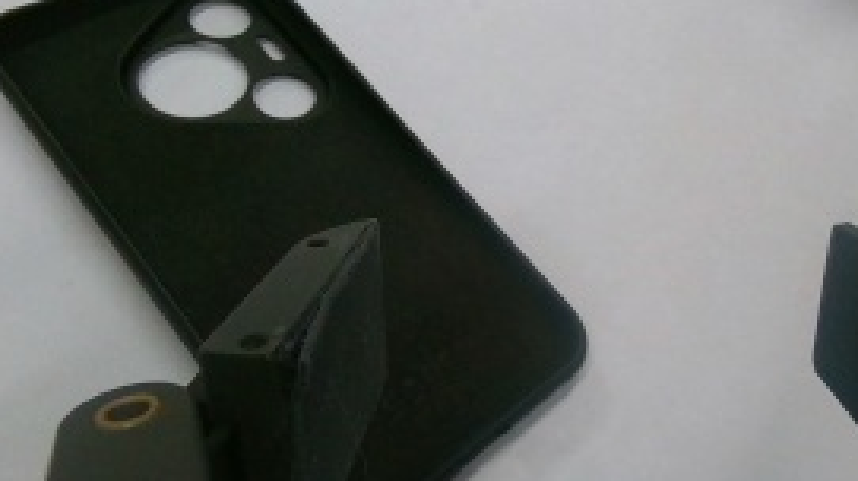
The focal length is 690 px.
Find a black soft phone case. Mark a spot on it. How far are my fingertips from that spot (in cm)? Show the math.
Where the fingertips would meet: pixel (594, 298), depth ≈ 11.2 cm
Black soft phone case: pixel (207, 188), depth ≈ 17.9 cm
Ahead = object depth - fingertip depth = 17.9 - 11.2 = 6.7 cm
Right of the fingertips ≈ -9.5 cm
Down from the fingertips ≈ -2.5 cm
Straight-line distance = √(ahead² + right² + down²) = √(6.7² + (-9.5)² + (-2.5)²) = 11.9 cm
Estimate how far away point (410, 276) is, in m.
0.181
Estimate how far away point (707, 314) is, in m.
0.198
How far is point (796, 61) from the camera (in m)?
0.267
